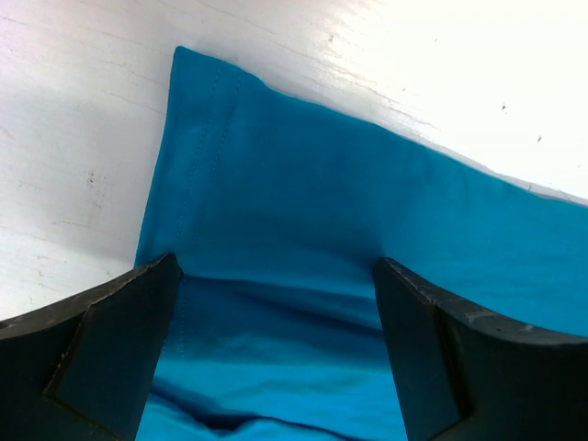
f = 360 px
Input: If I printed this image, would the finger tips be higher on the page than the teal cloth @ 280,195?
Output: No.
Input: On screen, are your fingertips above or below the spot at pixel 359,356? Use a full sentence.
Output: In the image, the fingertips are above the spot at pixel 359,356.
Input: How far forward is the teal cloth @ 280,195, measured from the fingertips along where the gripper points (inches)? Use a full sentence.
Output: The fingertips would draw level with the teal cloth @ 280,195 after a forward move of 0.5 in.
